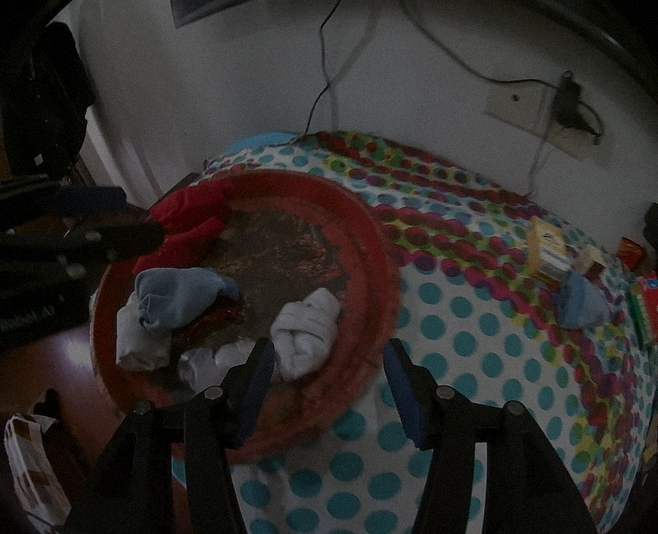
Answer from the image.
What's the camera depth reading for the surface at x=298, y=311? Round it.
approximately 0.18 meters
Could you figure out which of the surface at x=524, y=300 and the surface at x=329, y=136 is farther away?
the surface at x=329, y=136
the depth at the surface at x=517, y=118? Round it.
approximately 0.23 meters
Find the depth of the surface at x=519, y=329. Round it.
approximately 0.19 meters
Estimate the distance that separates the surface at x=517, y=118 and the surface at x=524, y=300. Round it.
approximately 0.26 meters
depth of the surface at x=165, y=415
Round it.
approximately 0.06 meters
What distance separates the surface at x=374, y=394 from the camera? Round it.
approximately 0.18 meters
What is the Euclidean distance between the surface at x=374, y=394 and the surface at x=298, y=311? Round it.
approximately 0.09 meters
